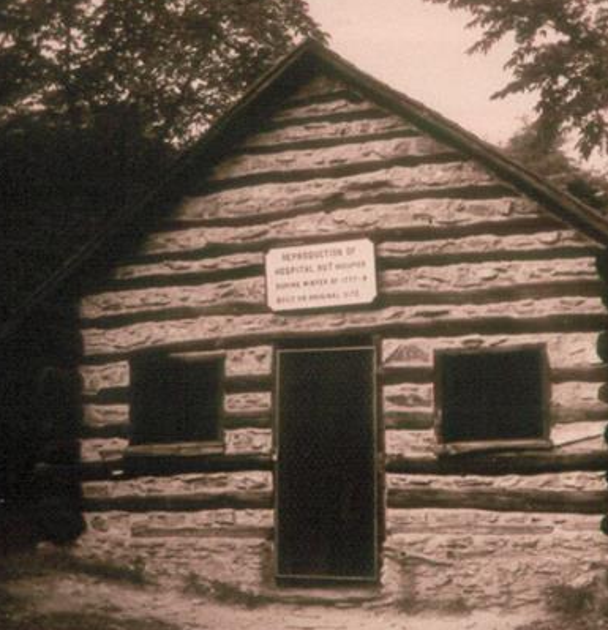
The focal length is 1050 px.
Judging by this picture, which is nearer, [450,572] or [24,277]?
[450,572]

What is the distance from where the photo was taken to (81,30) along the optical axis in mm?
23701

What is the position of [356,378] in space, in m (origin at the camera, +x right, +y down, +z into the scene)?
(0.52, 0.63, 10.51)

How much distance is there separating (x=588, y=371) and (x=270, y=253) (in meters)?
3.44

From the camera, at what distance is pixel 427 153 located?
10416 mm

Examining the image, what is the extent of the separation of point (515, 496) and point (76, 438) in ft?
16.3

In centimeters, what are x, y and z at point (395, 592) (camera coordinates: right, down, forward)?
(86, 259, 987)

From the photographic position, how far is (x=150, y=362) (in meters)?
11.5

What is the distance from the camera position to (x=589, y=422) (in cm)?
947

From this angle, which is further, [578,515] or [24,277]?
[24,277]

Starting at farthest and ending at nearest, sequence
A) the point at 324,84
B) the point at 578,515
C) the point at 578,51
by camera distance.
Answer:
the point at 578,51
the point at 324,84
the point at 578,515

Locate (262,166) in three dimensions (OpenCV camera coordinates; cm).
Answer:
(-44, -159, 1120)

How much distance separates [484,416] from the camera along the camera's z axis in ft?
38.6

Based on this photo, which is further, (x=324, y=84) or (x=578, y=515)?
(x=324, y=84)

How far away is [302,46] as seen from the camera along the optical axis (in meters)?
10.9

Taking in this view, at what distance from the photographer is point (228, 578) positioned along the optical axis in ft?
35.1

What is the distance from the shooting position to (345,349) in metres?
10.5

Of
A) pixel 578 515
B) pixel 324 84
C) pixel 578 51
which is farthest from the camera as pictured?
pixel 578 51

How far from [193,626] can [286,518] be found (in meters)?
1.73

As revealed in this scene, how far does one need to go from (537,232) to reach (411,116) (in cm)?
176

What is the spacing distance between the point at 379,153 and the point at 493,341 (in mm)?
2281

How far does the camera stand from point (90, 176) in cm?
2002

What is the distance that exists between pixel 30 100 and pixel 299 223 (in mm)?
14764
